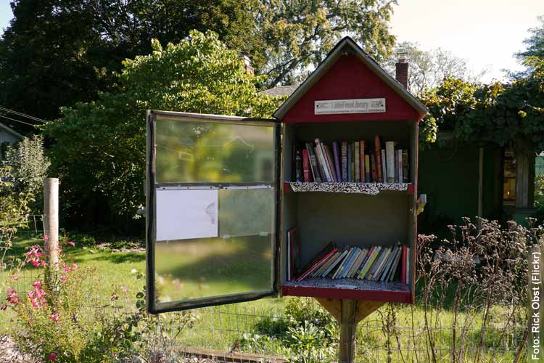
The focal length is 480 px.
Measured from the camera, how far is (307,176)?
3.43 m

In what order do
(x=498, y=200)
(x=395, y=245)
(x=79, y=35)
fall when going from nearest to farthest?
(x=395, y=245) < (x=498, y=200) < (x=79, y=35)

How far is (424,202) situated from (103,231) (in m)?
12.3

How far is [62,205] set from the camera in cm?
1392

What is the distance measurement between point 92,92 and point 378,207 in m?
15.6

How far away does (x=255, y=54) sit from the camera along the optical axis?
1859cm

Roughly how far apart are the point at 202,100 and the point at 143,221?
6489 mm

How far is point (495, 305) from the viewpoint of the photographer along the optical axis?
3.97 metres

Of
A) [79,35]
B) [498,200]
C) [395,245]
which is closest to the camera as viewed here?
[395,245]

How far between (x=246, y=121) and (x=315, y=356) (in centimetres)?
208

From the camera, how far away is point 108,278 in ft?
25.7

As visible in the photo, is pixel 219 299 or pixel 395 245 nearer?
pixel 219 299

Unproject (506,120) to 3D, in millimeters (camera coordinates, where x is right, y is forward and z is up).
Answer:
(3767, 7625, 984)

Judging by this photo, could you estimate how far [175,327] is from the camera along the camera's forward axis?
4402mm

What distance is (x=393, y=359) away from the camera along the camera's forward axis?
3.90 metres

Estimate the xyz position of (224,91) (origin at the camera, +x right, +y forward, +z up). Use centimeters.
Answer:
(-91, 909, 171)

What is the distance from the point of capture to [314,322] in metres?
4.75

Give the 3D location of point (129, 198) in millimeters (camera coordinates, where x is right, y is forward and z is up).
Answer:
(-3943, 13141, -472)

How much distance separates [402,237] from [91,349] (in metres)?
2.61

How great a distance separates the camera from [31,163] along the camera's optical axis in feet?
42.2

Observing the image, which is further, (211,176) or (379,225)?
(379,225)

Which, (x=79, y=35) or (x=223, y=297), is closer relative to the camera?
(x=223, y=297)

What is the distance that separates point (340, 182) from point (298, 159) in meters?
0.42
